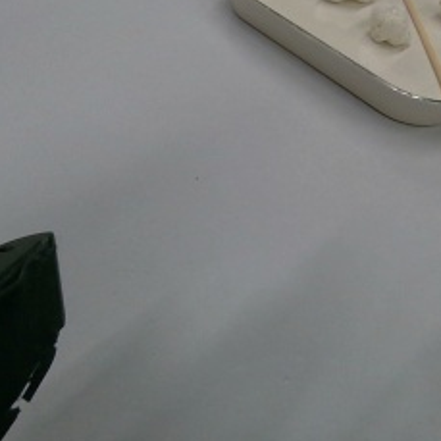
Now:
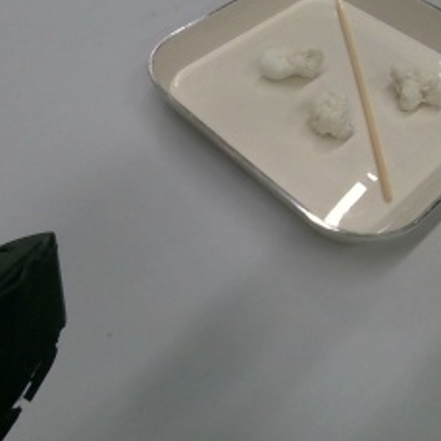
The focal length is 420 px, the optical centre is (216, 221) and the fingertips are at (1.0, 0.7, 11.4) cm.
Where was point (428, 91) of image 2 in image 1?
out of view
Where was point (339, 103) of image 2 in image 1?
[401, 11]
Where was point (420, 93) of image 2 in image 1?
out of view
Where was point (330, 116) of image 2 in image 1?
[393, 20]
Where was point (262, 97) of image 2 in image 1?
[324, 13]
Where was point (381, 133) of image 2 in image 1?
[435, 45]
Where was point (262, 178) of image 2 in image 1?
[338, 56]
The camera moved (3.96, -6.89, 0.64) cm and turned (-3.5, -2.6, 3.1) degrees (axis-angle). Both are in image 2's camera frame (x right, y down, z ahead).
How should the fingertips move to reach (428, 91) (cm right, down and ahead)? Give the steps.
In image 1: out of view, so can't triangulate
Depth by eye ≈ 20.3 cm
Right of the camera ≈ 10.4 cm
Down from the camera ≈ -6.4 cm
Offset = (right, down, depth) - fingertips = (10.4, -6.4, 20.3) - (1.0, 0.7, 11.4) = (9.4, -7.1, 8.9) cm
Is that point where the fingertips would close? no
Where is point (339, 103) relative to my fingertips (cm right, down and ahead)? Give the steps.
In image 1: (401, 11)
Lens distortion: small
With the camera's turn undone = (401, 11) rotated by (3.5, 2.6, -3.1) degrees = (418, -38)
Shift in y = -38 - 103 = -141 px
Pixels from centre = -38 - 221 = -259 px
Depth = (focal length · move down - pixels from centre · move ahead) / shift = (420 · (-6.89) - (-259) · 0.64) / (-141) = (-2893.8 - (-165.76)) / (-141) = -2728.04 / (-141) = 19.3 cm
Right of the camera = (x - centre x) · depth / focal length = (339 - 216) · 19.3 / 420 = 5.7 cm
Down from the camera = (y - centre y) · depth / focal length = (103 - 221) · 19.3 / 420 = -5.4 cm
Offset = (right, down, depth) - fingertips = (5.7, -5.4, 19.3) - (1.0, 0.7, 11.4) = (4.7, -6.1, 7.9) cm
Is that point where the fingertips would close? no
